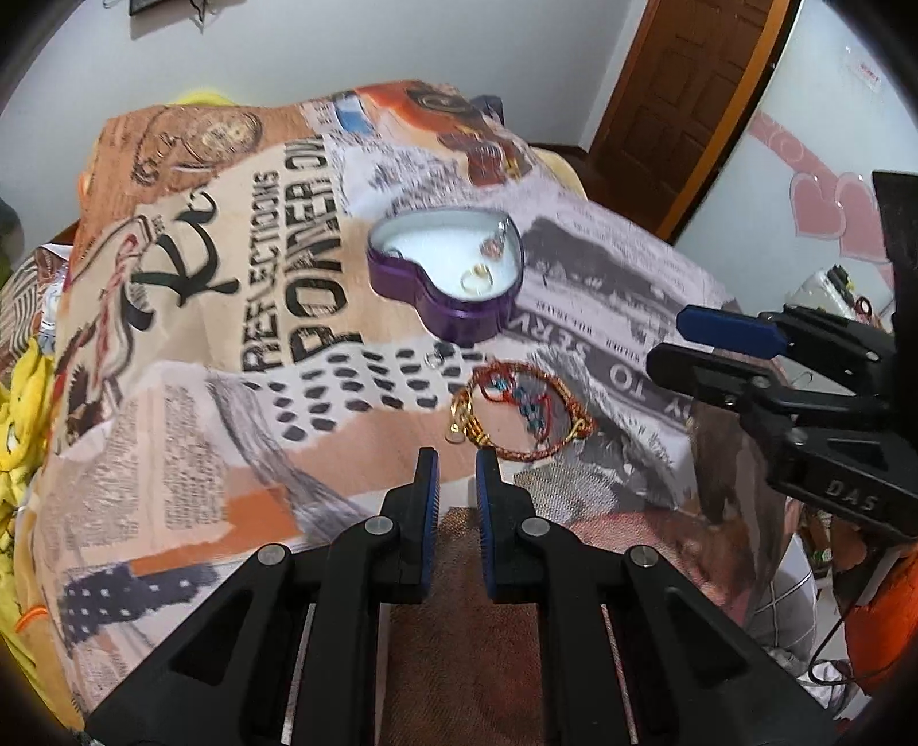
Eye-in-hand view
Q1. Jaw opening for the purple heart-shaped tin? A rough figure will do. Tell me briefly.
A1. Edge to edge, the purple heart-shaped tin spans 92 mm.

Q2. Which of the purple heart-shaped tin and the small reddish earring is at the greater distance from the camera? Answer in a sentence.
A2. Of the two, the purple heart-shaped tin and the small reddish earring, the farther is the small reddish earring.

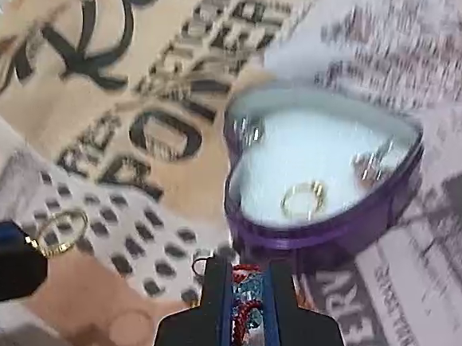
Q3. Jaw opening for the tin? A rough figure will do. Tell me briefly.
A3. Edge to edge, the tin spans 84 mm.

